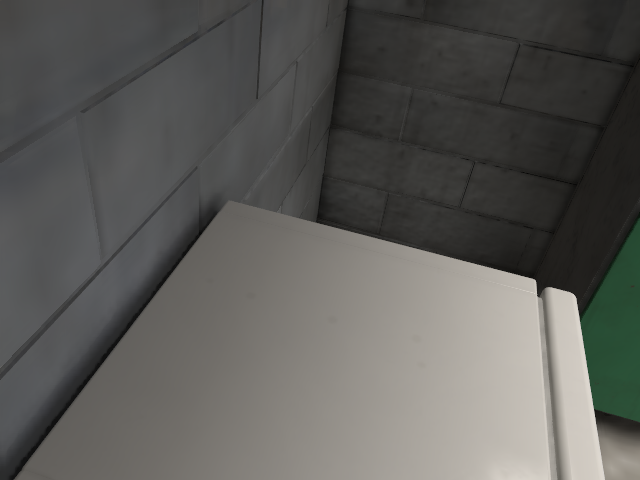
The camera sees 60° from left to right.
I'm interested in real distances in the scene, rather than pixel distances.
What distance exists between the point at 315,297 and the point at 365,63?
110.9cm

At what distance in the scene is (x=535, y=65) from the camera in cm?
155.6

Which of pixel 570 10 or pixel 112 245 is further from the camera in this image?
pixel 570 10

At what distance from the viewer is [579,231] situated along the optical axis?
1.571 metres

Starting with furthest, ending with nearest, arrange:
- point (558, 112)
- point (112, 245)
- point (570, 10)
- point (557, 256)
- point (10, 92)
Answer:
point (557, 256) → point (558, 112) → point (570, 10) → point (112, 245) → point (10, 92)

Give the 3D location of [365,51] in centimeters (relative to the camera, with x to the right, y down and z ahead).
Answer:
(13.6, -56.5, 165.9)

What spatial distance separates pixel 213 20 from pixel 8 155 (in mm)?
400

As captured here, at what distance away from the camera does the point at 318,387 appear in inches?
25.54

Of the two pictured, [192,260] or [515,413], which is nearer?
[515,413]

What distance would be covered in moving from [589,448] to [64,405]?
0.598 m

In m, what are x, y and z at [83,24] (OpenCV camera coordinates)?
(-0.209, -0.190, 0.489)

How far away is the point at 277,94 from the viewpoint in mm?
1135

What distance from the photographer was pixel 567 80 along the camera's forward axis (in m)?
1.556

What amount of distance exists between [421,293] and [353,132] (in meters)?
1.111

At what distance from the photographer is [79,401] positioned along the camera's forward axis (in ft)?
1.957

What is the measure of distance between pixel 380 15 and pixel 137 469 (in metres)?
1.406

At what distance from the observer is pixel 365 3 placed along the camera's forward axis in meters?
1.582

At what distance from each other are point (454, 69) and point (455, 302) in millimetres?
1034

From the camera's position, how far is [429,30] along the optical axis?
5.174ft

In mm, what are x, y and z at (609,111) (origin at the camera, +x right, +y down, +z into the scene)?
(824, -366, 1574)

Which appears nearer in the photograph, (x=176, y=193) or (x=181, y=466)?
(x=181, y=466)

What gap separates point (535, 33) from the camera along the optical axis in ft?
4.954

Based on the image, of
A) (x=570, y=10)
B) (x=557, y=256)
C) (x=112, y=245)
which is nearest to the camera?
(x=112, y=245)
